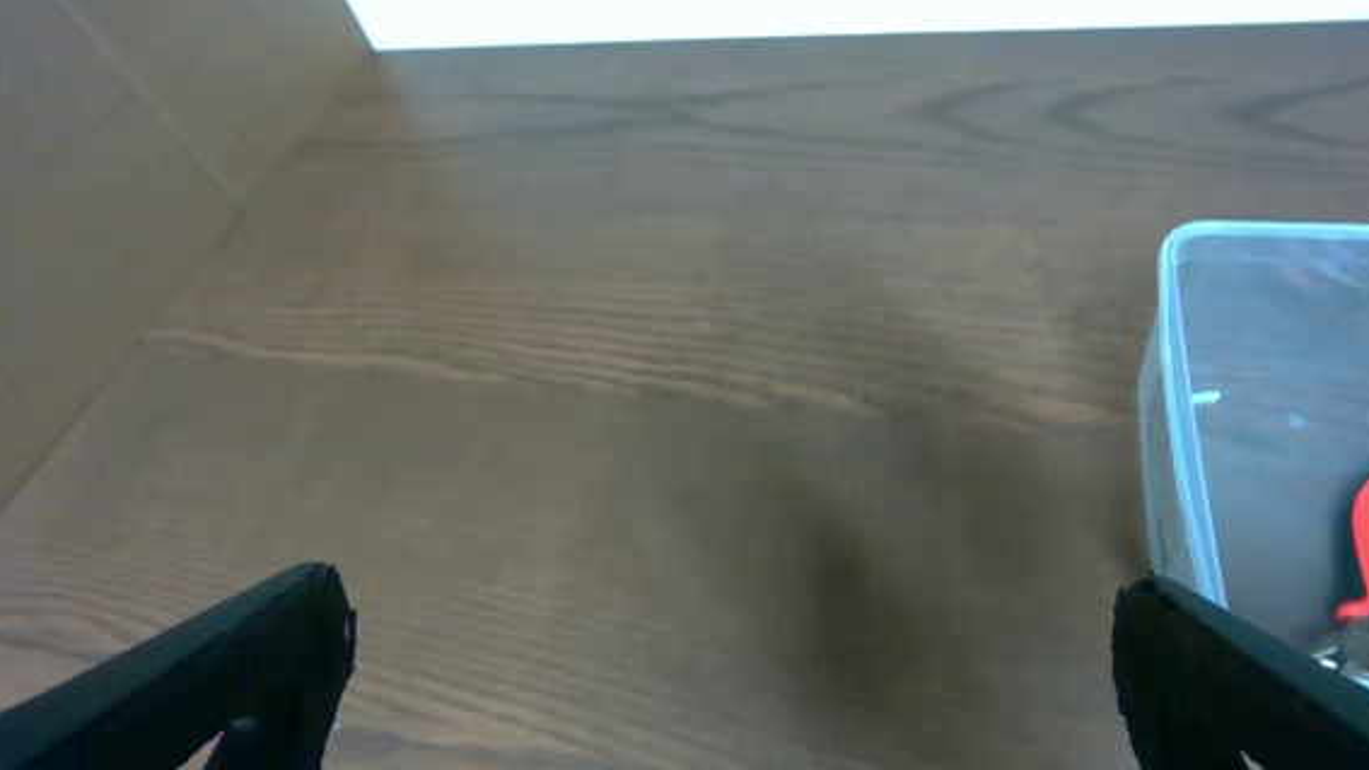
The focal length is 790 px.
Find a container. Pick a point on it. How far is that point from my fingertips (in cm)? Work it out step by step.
Where the fingertips would meet: pixel (727, 614), depth ~ 9.5 cm
Container: pixel (1321, 368), depth ~ 38.0 cm
Ahead = object depth - fingertip depth = 38.0 - 9.5 = 28.5 cm
Right of the fingertips ~ 28.8 cm
Down from the fingertips ~ -1.8 cm
Distance = sqrt(ahead**2 + right**2 + down**2) = sqrt(28.5**2 + 28.8**2 + (-1.8)**2) = 40.6 cm
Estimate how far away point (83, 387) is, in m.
0.502
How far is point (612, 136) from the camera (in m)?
0.595
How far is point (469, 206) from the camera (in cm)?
57.2
